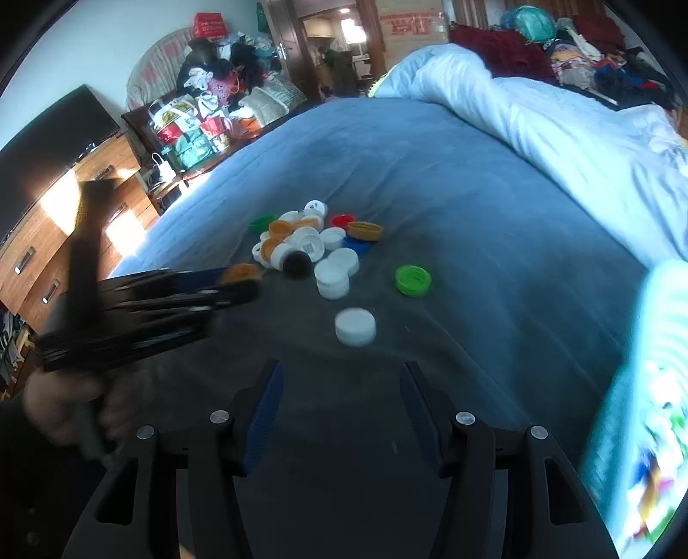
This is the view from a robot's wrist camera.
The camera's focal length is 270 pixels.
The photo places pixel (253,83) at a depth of 127.7 cm.
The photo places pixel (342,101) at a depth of 94.2 cm.
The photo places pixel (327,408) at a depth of 17.9 cm.
